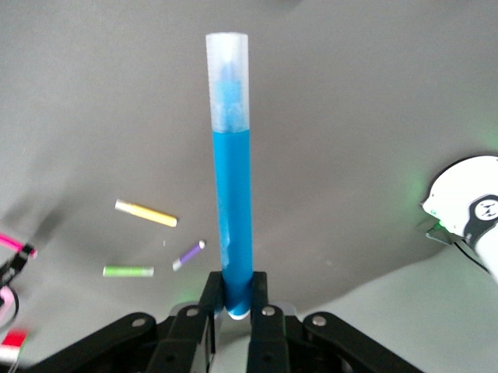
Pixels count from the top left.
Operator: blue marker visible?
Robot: Yep.
